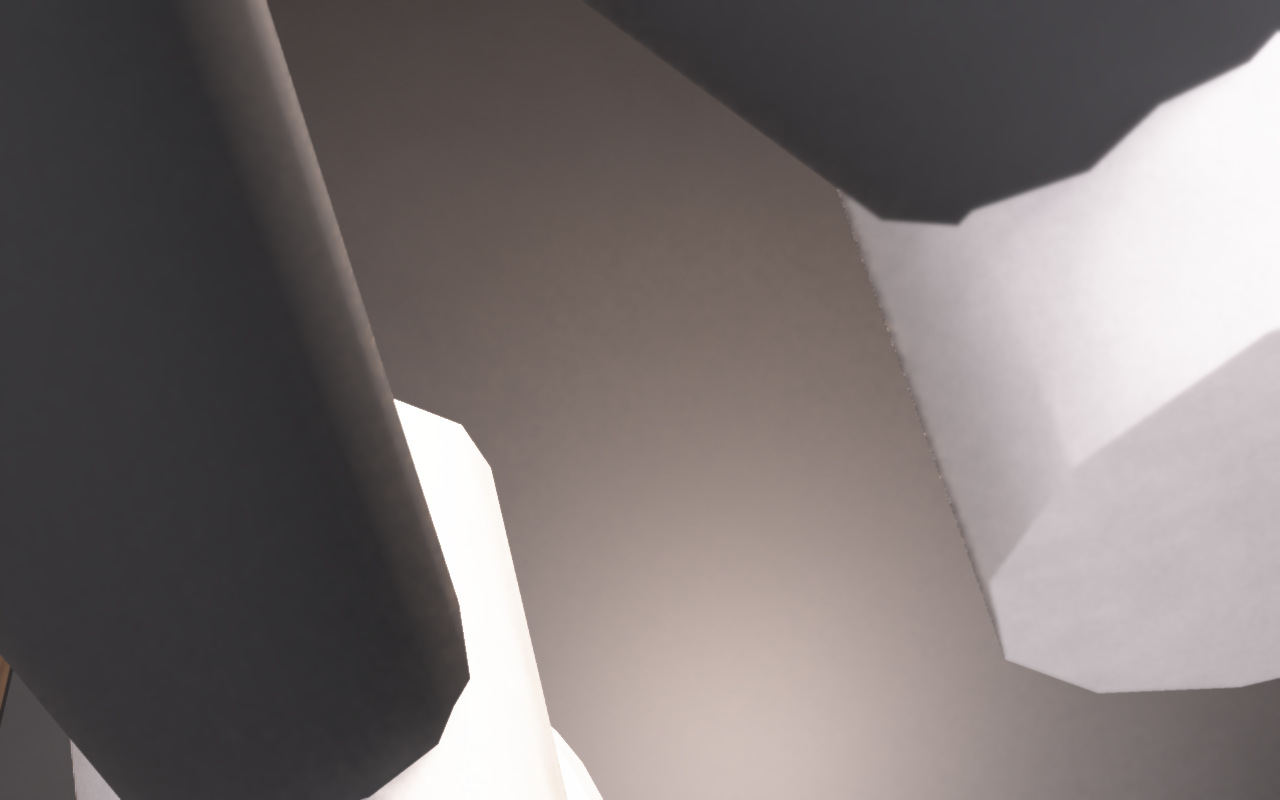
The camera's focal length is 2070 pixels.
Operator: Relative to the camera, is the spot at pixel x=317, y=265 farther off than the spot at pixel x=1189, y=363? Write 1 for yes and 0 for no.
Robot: 1
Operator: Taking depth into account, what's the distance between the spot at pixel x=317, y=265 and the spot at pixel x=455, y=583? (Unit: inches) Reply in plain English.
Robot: The estimated distance from the spot at pixel x=455, y=583 to the spot at pixel x=317, y=265 is 6.7 inches.
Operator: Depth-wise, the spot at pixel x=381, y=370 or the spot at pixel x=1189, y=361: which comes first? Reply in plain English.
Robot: In the comparison between the spot at pixel x=381, y=370 and the spot at pixel x=1189, y=361, the closer to the camera is the spot at pixel x=1189, y=361.
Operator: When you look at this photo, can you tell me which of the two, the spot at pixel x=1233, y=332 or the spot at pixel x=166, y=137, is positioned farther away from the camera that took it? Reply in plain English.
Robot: Between the spot at pixel x=166, y=137 and the spot at pixel x=1233, y=332, the one that lies farther from the camera is the spot at pixel x=166, y=137.
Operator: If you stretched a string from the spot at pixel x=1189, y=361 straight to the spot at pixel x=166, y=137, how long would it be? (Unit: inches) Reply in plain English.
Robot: Measured in 3D, the distance from the spot at pixel x=1189, y=361 to the spot at pixel x=166, y=137 is 4.8 inches.
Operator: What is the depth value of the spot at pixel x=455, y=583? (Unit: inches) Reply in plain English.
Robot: In this image, the depth of the spot at pixel x=455, y=583 is roughly 18.0 inches.
